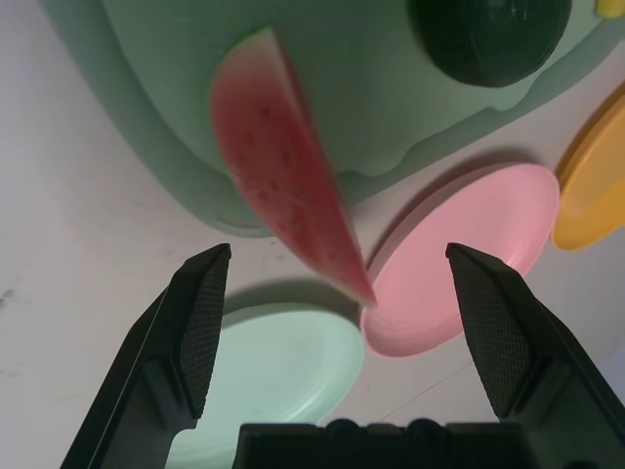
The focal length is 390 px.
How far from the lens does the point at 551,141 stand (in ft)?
0.92

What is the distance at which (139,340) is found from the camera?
0.08m

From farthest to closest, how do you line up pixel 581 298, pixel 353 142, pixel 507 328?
1. pixel 581 298
2. pixel 353 142
3. pixel 507 328

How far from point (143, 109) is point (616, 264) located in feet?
1.86

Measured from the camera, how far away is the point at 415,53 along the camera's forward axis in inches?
7.64

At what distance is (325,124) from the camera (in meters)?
0.20

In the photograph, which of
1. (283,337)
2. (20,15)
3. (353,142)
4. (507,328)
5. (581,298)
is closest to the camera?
(507,328)

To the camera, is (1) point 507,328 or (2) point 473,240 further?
(2) point 473,240

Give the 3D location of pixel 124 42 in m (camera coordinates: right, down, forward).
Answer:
(-0.068, -0.072, 0.143)

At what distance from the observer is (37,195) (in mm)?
160

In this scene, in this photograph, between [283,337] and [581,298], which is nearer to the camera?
[283,337]

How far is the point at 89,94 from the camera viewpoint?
14.7 centimetres

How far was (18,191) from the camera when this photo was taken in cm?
15.6

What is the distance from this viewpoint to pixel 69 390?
220mm

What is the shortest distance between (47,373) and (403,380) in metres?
0.30

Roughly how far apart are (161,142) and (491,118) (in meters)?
0.20

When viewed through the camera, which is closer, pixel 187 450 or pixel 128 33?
pixel 128 33

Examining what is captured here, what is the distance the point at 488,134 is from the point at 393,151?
0.07 meters

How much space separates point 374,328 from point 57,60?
25.0 centimetres

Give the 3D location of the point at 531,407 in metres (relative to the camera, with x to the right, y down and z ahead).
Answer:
(0.048, 0.037, 0.081)

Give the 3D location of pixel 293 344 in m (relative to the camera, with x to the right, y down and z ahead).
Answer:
(-0.010, 0.078, 0.274)

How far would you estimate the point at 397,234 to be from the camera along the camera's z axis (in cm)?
26.0
